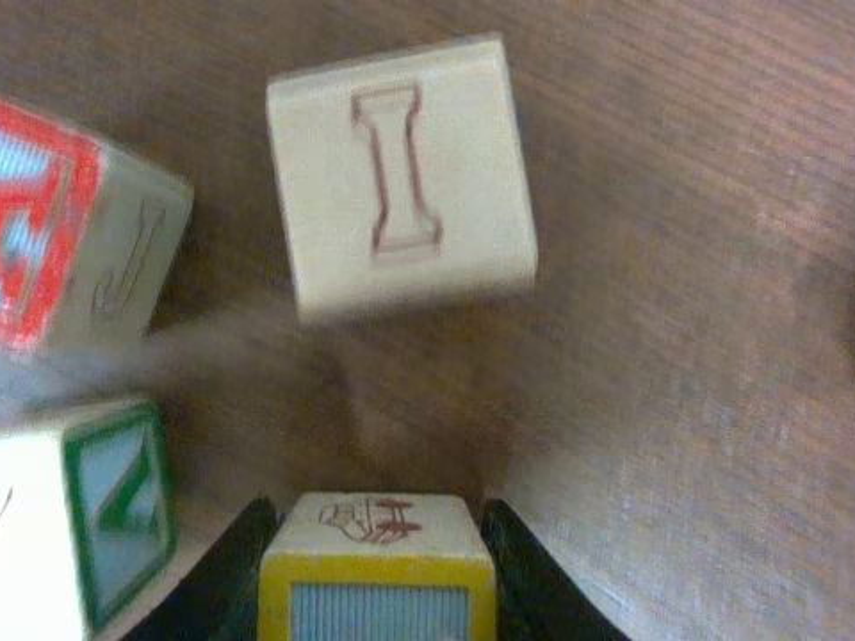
Is the breadth of the block at x=392, y=125 smaller than 2 inches? True or false? True.
